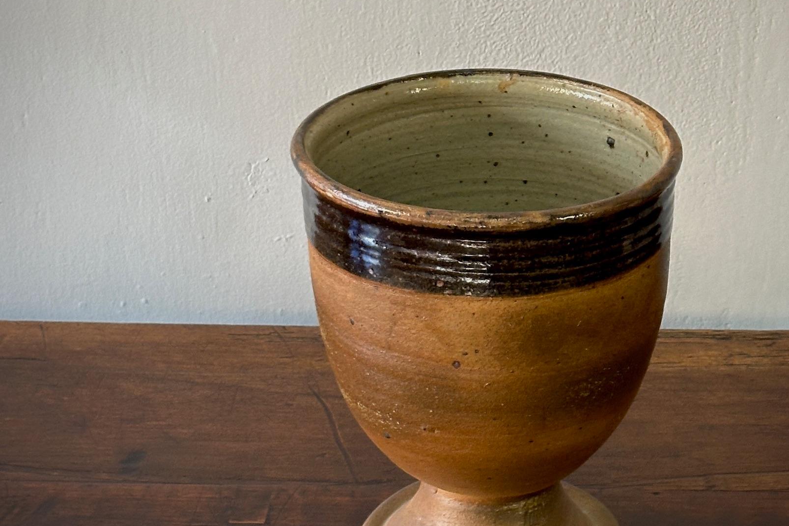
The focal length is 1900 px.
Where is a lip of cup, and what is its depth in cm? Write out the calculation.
Location: (466, 99)
Endpoints: (291, 144), (680, 141)
Apparent span = sqrt((680 - 291)^2 + (144 - 141)^2) = 389 px
Actual span ≈ 10.6 cm
Depth = focal length * actual span / apparent span = 1900 * 10.6 / 389 = 51.8 cm
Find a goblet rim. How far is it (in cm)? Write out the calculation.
Location: (483, 216)
Endpoints: (296, 167), (679, 161)
Apparent span = sqrt((679 - 296)^2 + (167 - 161)^2) = 383 px
Actual span ≈ 9.4 cm
Depth = focal length * actual span / apparent span = 1900 * 9.4 / 383 = 46.6 cm
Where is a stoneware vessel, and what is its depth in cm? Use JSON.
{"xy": [489, 320], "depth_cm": 46.6}
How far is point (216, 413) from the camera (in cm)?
60.7
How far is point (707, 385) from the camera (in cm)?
62.4
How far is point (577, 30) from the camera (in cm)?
69.5
